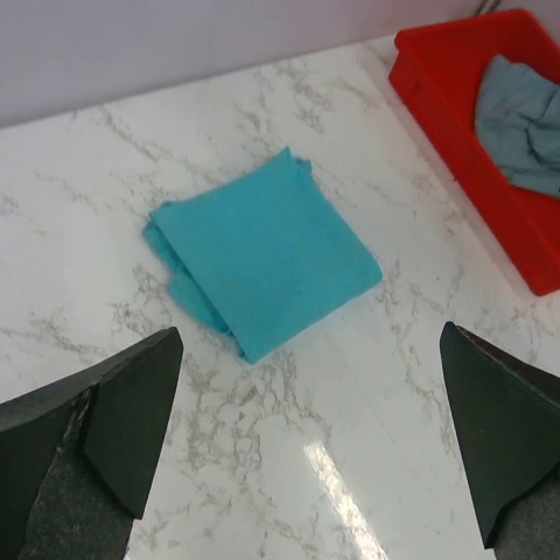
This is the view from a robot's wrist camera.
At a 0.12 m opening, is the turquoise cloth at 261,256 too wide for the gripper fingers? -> yes
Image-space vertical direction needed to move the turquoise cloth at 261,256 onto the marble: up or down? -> down
